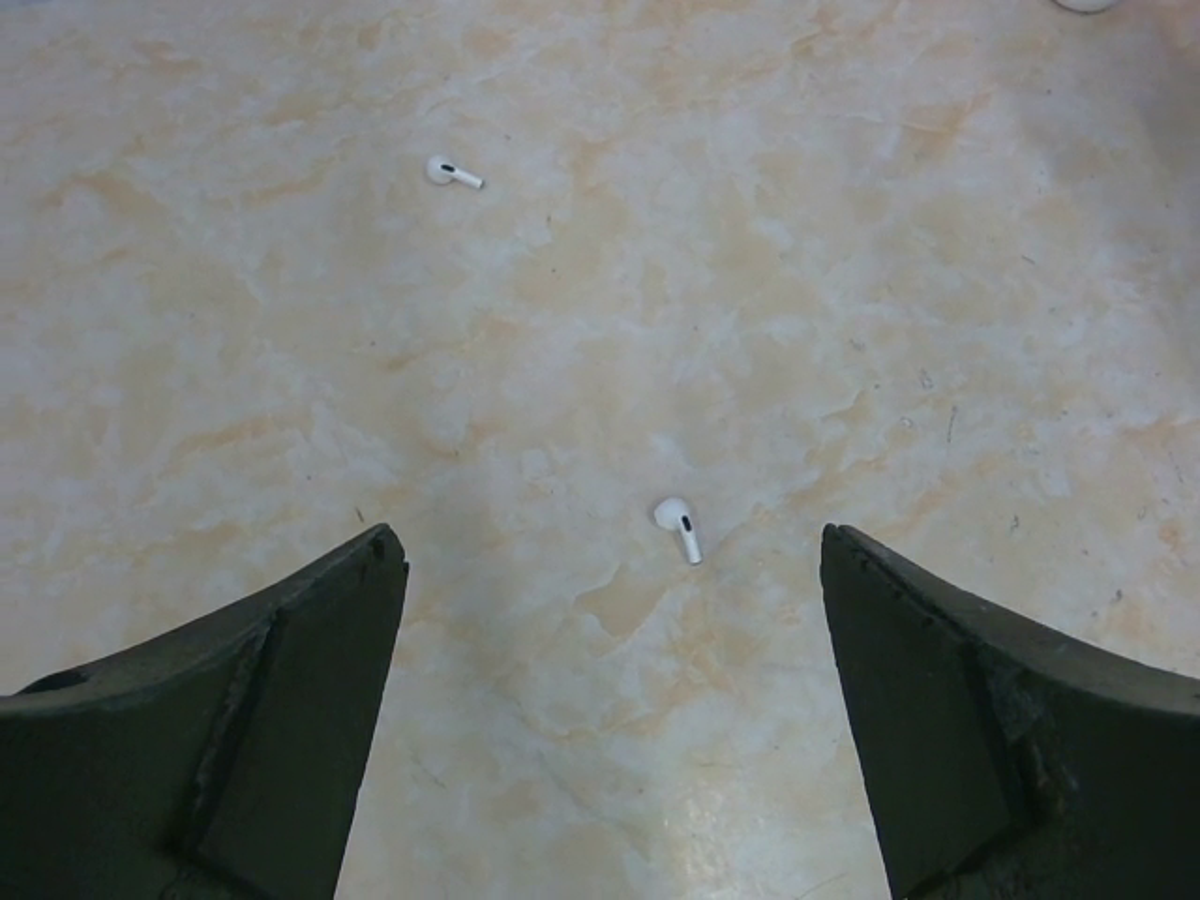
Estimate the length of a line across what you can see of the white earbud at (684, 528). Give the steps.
True size ~ 2.6 cm
Edges: (662, 503), (698, 545)
Apparent size = sqrt((698 - 662)**2 + (545 - 503)**2) = 55 px
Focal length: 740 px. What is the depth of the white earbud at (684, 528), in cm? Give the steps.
Distance from the camera = focal length * true size / apparent size = 740 * 2.6 / 55 = 35.0 cm
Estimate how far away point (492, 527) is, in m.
0.355
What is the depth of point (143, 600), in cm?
35.3
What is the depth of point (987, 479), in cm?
35.1
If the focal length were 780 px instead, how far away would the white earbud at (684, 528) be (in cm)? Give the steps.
Distance from the camera = focal length * true size / apparent size = 780 * 2.6 / 55 = 36.9 cm
